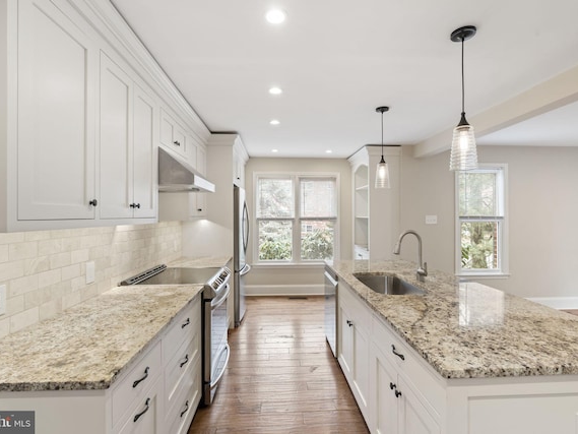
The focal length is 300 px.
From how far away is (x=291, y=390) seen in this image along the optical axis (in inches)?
97.6

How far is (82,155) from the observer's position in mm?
1350

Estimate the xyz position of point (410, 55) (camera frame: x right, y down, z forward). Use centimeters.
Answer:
(80, -106, 201)

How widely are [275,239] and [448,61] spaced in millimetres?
3984

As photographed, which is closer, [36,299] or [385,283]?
[36,299]

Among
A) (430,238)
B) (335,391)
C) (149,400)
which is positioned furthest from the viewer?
(430,238)

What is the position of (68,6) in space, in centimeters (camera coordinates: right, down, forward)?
(-92, -88, 128)

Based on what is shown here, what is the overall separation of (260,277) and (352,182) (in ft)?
7.82

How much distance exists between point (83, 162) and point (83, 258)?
770mm

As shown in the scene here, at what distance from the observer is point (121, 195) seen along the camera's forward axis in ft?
5.62

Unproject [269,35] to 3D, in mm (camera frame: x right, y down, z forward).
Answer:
(-112, -1060, 1777)

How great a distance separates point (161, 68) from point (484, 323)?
98.7 inches

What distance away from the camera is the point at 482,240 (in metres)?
4.86

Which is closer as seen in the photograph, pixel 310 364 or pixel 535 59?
pixel 535 59

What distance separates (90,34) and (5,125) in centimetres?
74

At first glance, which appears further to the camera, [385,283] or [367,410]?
[385,283]

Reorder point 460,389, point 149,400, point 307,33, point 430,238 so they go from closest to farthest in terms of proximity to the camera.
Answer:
1. point 460,389
2. point 149,400
3. point 307,33
4. point 430,238

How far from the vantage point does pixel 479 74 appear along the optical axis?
7.49ft

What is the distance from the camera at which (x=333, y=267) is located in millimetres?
2958

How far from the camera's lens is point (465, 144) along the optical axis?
5.82 ft

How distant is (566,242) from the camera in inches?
189

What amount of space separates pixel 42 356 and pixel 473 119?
3943 mm

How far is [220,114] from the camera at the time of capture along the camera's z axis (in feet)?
10.4
